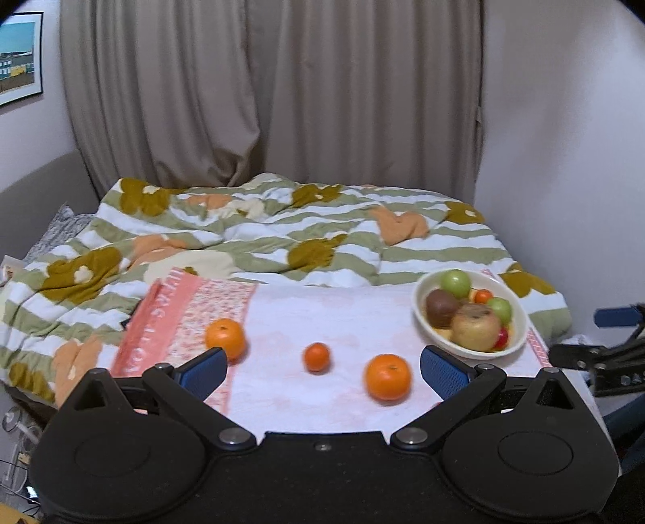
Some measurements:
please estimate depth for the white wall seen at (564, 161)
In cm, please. 71.9 cm
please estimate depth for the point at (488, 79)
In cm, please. 103.5 cm
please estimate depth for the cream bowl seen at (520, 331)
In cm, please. 39.6 cm
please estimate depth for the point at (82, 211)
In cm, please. 120.2 cm
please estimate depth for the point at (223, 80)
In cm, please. 106.8 cm
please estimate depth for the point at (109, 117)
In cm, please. 109.6 cm
